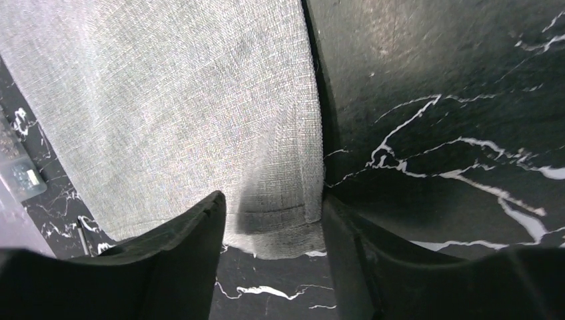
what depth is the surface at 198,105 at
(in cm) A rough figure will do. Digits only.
16
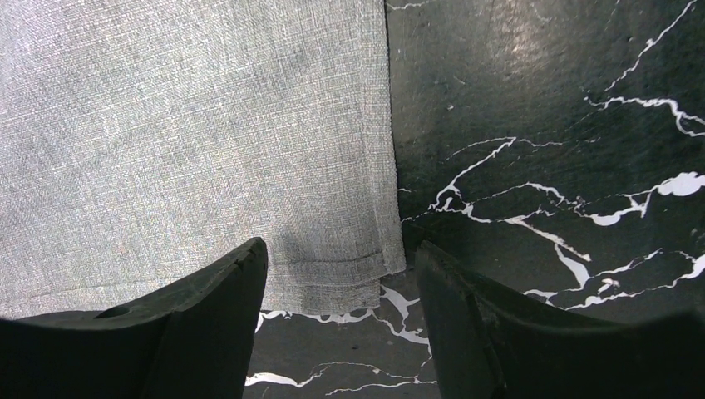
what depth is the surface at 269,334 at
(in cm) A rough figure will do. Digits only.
18
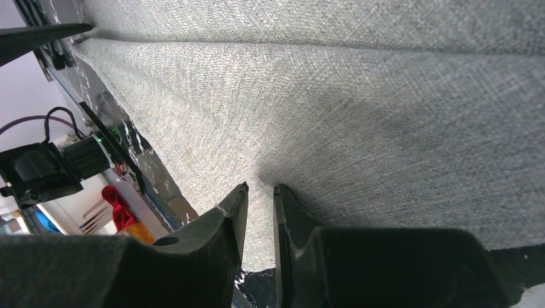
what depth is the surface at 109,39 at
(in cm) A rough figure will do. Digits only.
21
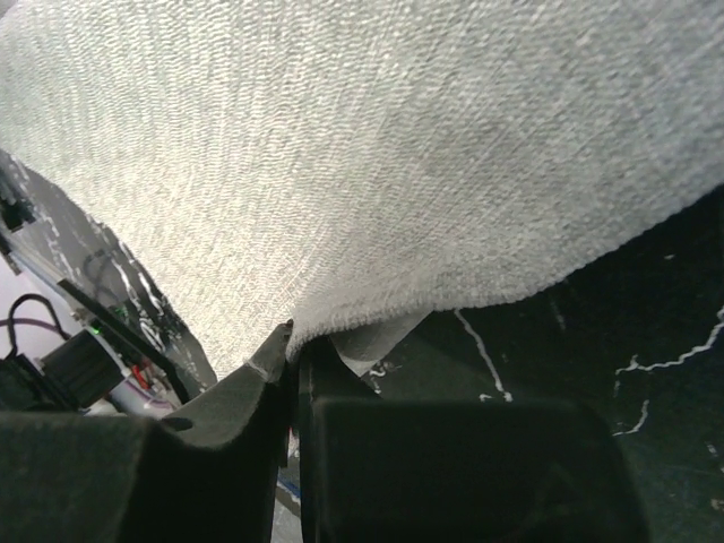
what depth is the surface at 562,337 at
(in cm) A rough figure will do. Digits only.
11
